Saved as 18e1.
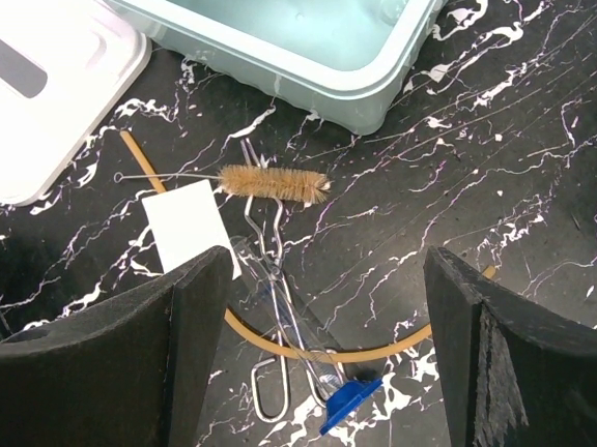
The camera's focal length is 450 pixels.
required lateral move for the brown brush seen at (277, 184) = left
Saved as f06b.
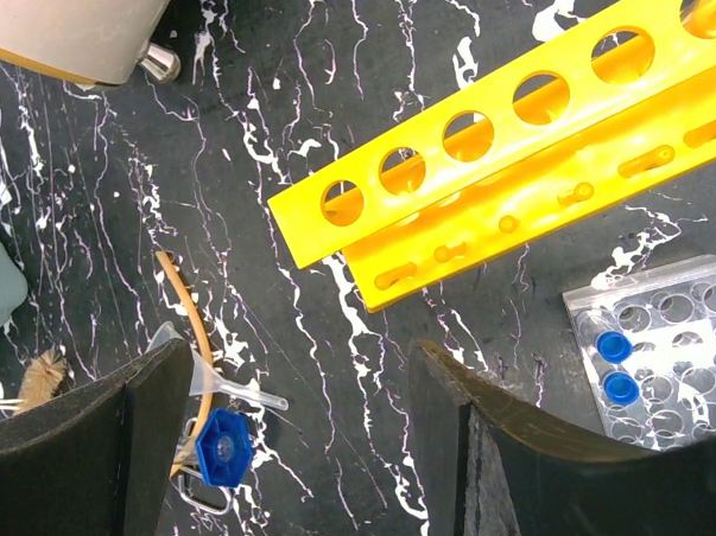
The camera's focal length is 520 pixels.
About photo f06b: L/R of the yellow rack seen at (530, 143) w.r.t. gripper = right
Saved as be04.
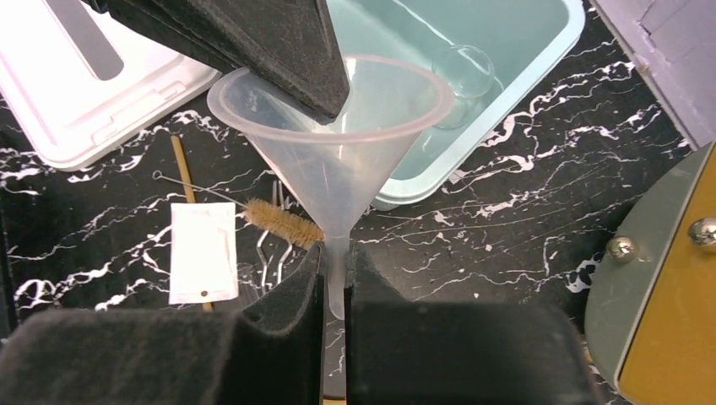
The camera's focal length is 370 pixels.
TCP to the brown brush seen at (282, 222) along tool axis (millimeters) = 130
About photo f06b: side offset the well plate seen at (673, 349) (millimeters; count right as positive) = +192
